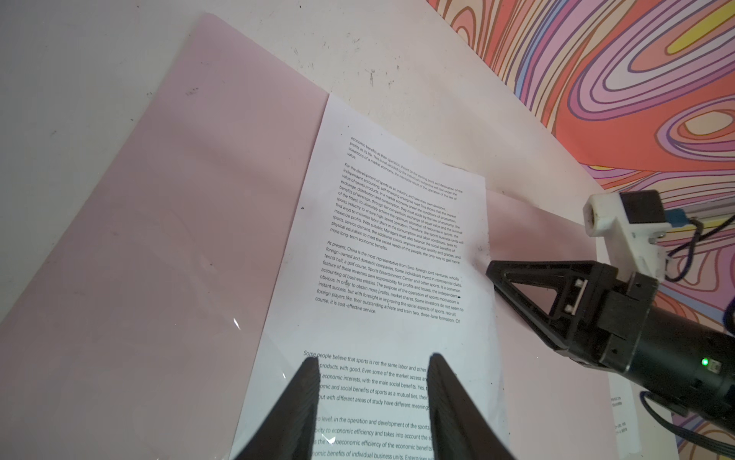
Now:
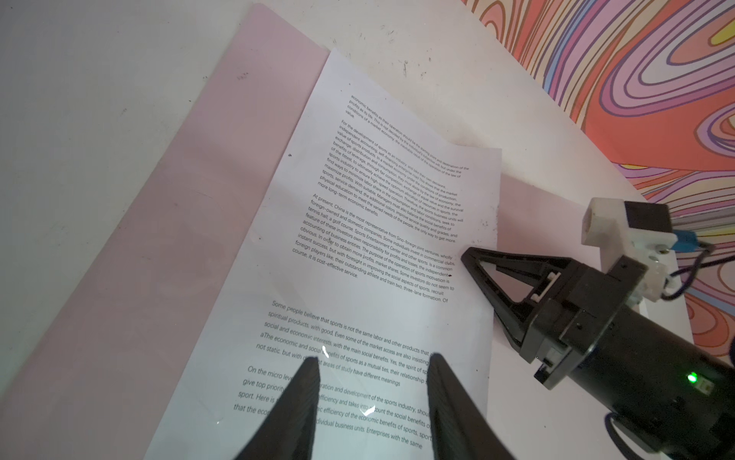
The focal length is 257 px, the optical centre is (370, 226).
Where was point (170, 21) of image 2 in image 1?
[109, 33]
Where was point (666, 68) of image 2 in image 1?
[627, 75]
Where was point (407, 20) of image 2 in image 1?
[375, 27]
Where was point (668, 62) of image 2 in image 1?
[629, 69]
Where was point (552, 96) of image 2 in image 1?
[523, 101]
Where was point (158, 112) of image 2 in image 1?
[94, 134]
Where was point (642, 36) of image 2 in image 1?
[605, 44]
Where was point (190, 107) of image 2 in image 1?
[133, 127]
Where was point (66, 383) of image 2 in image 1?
out of view
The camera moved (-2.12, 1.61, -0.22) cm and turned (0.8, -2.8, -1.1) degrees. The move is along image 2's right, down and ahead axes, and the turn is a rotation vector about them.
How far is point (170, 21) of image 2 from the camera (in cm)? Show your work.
Match in image 1: (109, 33)
Lens distortion: small, but non-square pixels can throw off triangulation
Depth: about 18.6 cm
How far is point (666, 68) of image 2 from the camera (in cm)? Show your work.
Match in image 1: (627, 75)
Lens distortion: small, but non-square pixels can throw off triangulation
Depth: about 43.1 cm
